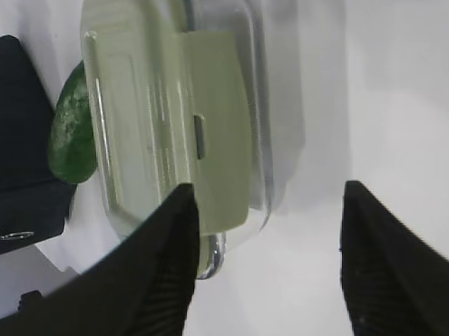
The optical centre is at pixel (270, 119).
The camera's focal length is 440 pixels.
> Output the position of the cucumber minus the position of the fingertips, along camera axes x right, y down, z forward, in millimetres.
(-153, -17, 227)
